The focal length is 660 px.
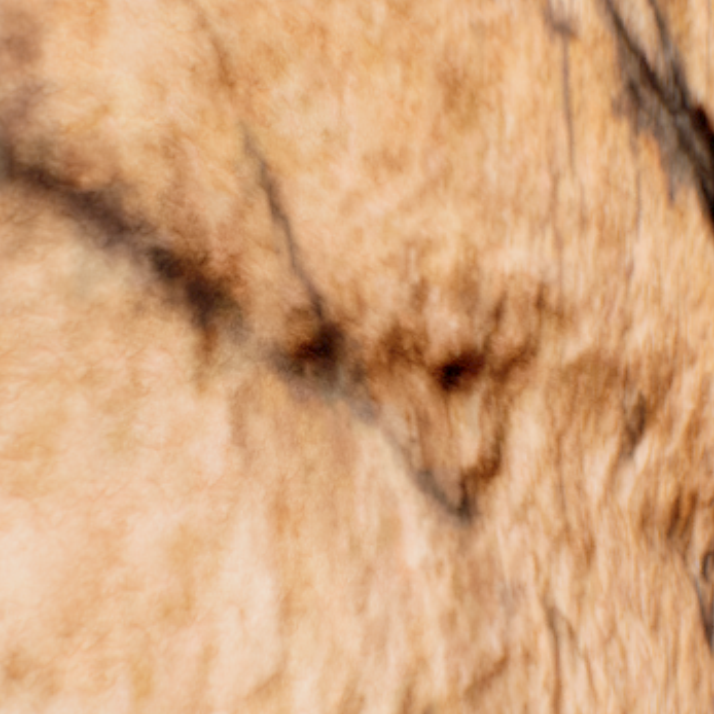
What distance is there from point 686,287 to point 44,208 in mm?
5930

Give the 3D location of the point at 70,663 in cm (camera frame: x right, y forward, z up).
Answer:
(-81, 176, -86)

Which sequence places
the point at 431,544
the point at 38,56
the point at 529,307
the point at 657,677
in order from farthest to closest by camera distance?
the point at 657,677, the point at 529,307, the point at 431,544, the point at 38,56

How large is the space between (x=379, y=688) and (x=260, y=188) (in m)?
2.06

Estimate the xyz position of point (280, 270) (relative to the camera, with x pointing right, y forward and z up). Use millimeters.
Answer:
(-318, 2618, 343)

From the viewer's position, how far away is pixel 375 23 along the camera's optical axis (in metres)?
3.16

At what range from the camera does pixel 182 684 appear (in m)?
1.96

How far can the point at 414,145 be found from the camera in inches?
133

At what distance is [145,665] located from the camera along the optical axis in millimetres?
1880

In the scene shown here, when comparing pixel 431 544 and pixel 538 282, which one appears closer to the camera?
pixel 431 544

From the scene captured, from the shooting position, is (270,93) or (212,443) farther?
(270,93)

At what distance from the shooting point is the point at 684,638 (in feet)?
19.5

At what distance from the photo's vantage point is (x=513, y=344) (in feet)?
13.4

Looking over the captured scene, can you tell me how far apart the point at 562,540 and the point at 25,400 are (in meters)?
3.48

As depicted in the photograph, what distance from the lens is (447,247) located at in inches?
141

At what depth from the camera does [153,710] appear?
1878 millimetres

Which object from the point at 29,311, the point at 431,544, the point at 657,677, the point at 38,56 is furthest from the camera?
the point at 657,677

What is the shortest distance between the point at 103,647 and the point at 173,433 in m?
0.66

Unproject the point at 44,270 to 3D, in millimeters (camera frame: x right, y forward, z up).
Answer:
(-955, 1910, 261)

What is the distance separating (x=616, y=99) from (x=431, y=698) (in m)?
4.44

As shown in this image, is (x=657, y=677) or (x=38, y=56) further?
(x=657, y=677)

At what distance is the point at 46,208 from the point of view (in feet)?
6.38

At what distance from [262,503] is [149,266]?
917mm
